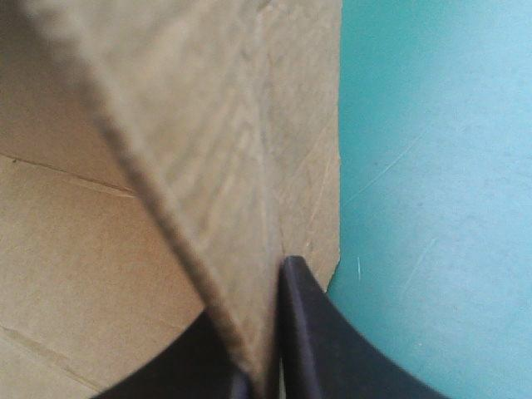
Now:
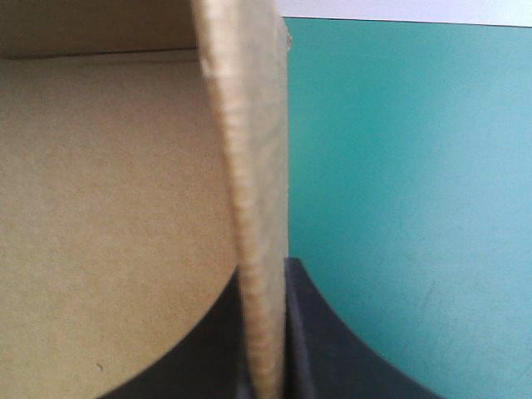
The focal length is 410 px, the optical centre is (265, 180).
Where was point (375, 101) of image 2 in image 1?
out of view
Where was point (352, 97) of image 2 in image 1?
out of view
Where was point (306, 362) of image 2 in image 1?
on the gripper
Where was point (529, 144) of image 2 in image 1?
out of view
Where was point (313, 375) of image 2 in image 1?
on the gripper
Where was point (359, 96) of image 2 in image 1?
out of view
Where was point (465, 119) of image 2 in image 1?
out of view
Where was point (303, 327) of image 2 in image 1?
on the gripper
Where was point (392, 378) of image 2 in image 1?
on the gripper
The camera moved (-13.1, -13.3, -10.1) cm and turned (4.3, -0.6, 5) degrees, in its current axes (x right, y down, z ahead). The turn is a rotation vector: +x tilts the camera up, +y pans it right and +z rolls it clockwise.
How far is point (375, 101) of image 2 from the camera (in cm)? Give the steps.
In image 1: out of view, so can't triangulate
Estimated depth ≈ 44.6 cm
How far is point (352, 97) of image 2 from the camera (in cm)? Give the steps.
In image 1: out of view, so can't triangulate
Estimated depth ≈ 46.0 cm
